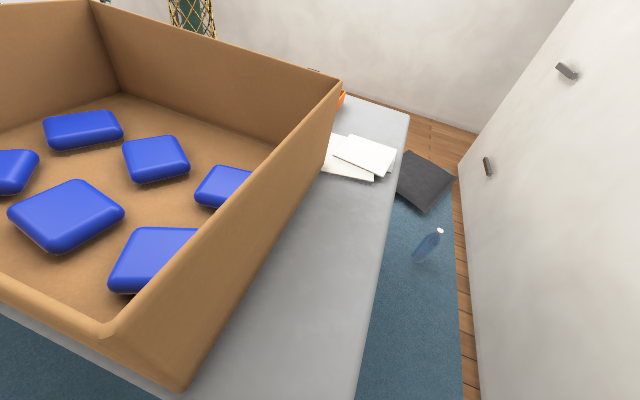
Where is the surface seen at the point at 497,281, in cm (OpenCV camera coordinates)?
(83.4, 38.3, 117.4)

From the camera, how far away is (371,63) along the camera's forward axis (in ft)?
9.027

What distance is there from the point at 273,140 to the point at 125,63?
0.442 metres

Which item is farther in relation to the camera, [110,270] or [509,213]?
[509,213]

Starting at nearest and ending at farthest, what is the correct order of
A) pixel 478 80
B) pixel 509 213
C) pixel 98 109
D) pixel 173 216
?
pixel 173 216 → pixel 98 109 → pixel 509 213 → pixel 478 80

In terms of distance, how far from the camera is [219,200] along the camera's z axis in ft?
1.541

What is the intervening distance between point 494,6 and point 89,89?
2935 millimetres

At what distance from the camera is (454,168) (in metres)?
2.232

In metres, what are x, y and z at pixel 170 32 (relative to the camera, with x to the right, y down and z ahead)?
(-0.336, -0.376, 0.562)

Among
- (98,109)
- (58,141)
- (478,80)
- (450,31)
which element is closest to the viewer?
(58,141)

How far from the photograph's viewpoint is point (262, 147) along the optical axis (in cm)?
65.8

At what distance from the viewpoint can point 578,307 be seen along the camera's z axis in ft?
2.541

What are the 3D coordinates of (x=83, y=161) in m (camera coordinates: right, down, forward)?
(-0.488, -0.079, 0.516)

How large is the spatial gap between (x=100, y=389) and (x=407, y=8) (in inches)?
128.69

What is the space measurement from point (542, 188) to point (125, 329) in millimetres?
1477

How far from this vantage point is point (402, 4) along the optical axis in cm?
235.2

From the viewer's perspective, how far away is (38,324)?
1.057ft

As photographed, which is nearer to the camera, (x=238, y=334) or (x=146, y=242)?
(x=238, y=334)

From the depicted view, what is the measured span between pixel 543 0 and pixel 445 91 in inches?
36.43

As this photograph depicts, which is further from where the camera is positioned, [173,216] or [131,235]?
[173,216]

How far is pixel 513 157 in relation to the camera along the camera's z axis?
1.432 metres

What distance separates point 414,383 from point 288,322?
3.084 feet

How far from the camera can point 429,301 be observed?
4.159 ft
